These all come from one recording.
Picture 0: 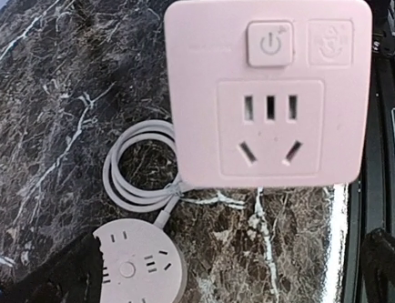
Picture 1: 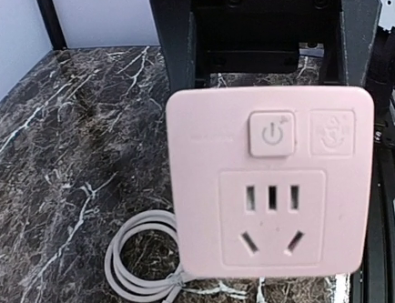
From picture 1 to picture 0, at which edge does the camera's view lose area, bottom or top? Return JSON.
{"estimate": "top"}

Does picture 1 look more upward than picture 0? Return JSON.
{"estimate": "yes"}

